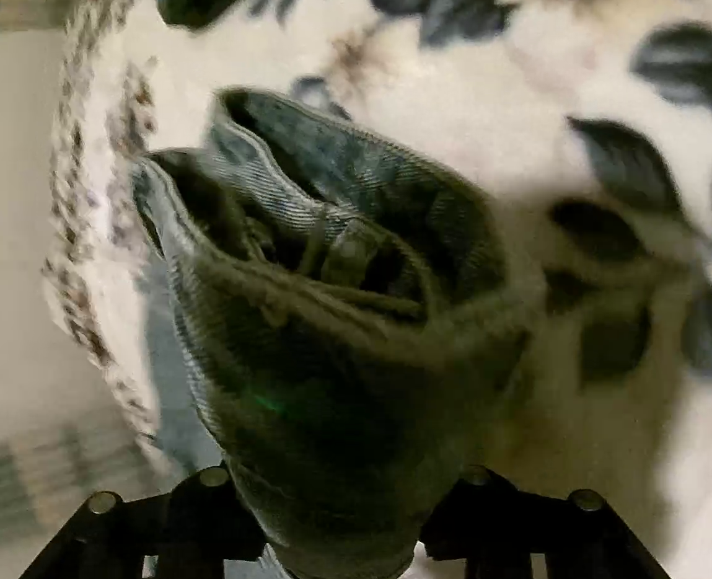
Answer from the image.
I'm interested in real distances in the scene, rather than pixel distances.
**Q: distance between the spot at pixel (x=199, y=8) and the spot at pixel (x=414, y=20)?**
15.2cm

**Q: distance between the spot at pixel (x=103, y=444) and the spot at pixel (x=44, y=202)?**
90.0cm

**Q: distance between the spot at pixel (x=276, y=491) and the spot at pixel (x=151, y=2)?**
40.6cm

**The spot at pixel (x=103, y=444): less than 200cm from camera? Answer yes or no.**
yes

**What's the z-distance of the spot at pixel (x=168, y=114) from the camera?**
21.7cm

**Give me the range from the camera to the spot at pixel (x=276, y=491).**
6.4cm

